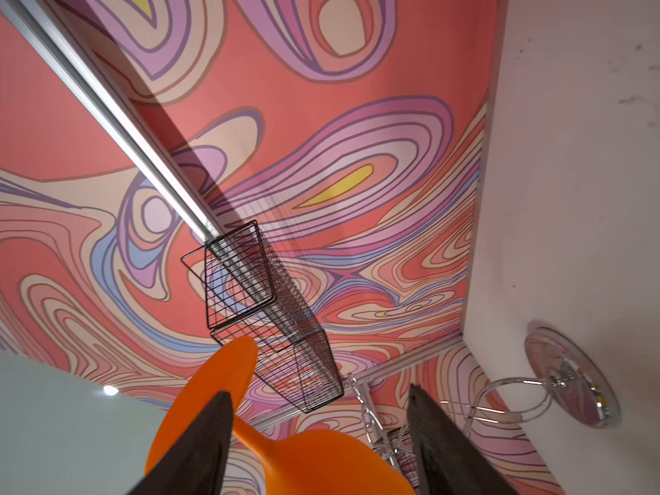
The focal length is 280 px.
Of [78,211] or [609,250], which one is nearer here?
[609,250]

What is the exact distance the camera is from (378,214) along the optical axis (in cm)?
54.2

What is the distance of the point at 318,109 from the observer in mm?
381

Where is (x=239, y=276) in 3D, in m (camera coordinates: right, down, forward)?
(-0.160, 0.049, 0.480)

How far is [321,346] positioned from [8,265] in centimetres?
65.5

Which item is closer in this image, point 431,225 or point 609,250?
point 609,250

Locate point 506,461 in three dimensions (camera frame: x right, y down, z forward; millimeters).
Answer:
(486, 553, 794)

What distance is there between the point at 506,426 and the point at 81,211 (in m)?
1.118

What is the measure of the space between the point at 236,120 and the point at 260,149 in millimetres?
49

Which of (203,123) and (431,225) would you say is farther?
(431,225)

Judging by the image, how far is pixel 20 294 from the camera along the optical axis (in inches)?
17.00

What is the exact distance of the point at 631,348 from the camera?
1.173 ft

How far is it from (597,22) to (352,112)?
0.246m

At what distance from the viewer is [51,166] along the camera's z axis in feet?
1.067

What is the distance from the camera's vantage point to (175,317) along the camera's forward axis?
0.573m

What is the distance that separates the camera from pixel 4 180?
0.319 m

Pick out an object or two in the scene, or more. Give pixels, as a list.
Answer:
- chrome wine glass rack (569, 376)

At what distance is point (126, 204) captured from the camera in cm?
38.6
